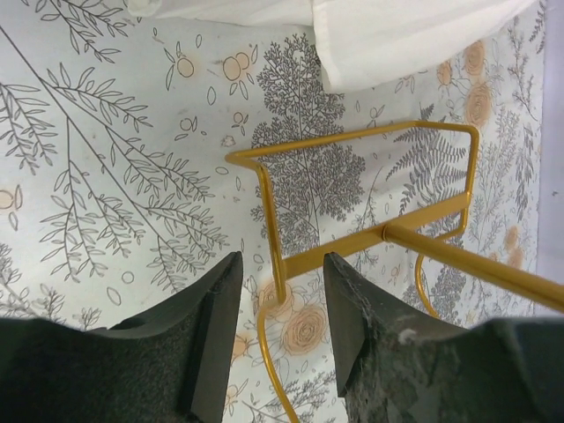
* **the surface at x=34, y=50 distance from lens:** 5 inches
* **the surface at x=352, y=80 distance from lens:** 8 inches
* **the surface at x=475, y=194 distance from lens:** 13 inches
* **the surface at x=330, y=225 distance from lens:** 9 inches
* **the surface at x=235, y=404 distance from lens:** 9 inches
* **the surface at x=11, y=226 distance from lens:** 6 inches
